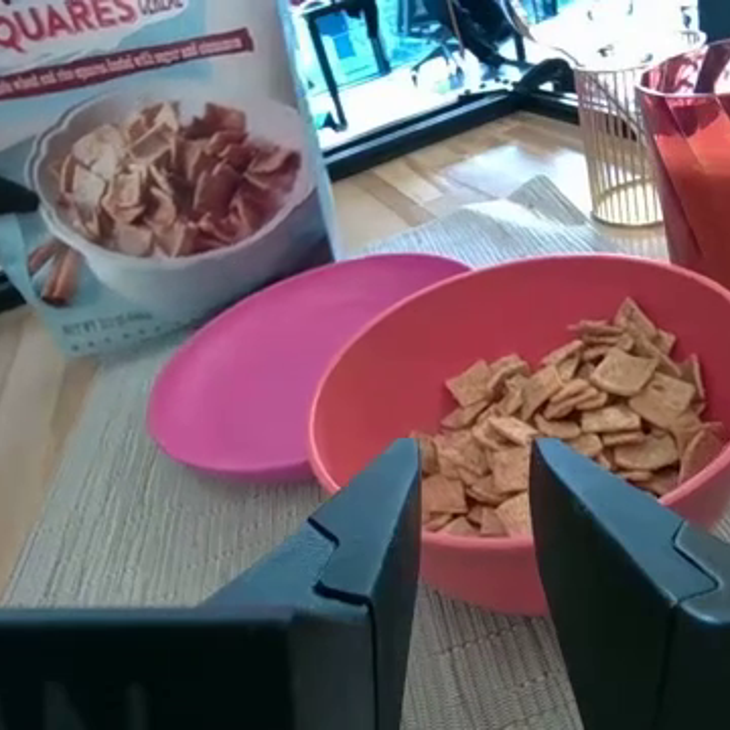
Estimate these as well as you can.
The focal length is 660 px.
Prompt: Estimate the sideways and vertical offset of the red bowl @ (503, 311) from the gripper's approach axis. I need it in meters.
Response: Go 0.022 m to the right and 0.023 m down.

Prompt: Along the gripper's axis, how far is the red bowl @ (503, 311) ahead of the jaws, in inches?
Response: 6.9 in forward.

